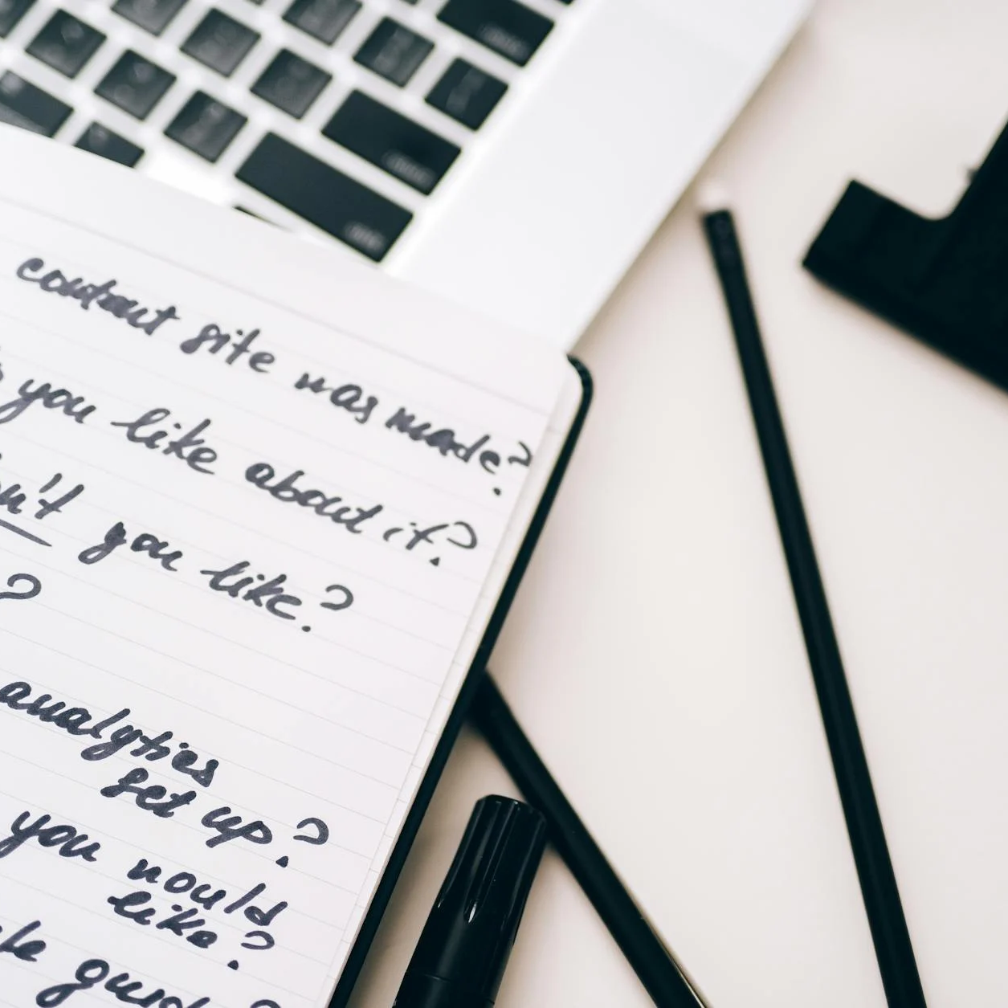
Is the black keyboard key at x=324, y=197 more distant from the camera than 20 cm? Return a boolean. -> true
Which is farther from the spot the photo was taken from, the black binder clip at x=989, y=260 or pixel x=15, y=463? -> the black binder clip at x=989, y=260
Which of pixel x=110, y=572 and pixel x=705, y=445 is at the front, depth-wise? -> pixel x=110, y=572
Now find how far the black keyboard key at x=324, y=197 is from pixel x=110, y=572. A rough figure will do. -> 10 cm
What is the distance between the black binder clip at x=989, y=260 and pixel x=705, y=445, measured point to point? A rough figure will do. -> 8 cm
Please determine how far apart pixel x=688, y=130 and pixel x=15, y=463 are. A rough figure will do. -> 18 cm
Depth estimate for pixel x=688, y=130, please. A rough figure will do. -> 32 cm
